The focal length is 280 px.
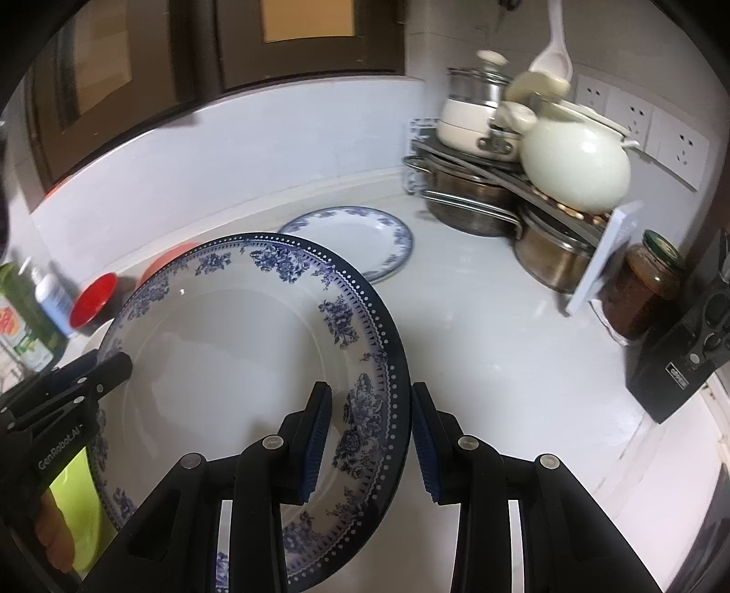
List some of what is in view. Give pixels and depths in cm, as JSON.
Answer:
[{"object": "smaller blue plate", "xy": [351, 240], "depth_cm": 40.4}, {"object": "worktop", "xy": [502, 347], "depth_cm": 27.3}, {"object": "pot rack", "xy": [516, 183], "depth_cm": 29.0}]

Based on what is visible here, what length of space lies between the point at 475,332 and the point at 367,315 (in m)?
0.197

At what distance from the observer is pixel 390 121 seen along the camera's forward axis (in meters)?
0.402

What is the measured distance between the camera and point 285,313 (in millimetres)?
143

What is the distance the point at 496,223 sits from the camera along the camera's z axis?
388 mm

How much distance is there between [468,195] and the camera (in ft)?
1.211

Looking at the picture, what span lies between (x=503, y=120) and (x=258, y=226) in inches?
15.49

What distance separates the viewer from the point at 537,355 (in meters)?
0.263

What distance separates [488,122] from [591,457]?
0.417 meters

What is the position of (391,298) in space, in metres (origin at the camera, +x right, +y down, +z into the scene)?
(0.025, -0.019, 0.323)

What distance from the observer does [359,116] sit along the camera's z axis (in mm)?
374

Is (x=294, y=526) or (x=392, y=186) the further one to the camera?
(x=392, y=186)

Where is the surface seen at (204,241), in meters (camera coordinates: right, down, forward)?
(-0.265, -0.119, 0.385)

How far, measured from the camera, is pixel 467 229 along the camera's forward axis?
0.413 metres

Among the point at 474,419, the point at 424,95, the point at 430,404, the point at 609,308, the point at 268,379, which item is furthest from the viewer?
the point at 424,95

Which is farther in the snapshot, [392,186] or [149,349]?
[392,186]

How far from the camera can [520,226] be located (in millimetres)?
339

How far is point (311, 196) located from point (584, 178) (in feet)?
1.300
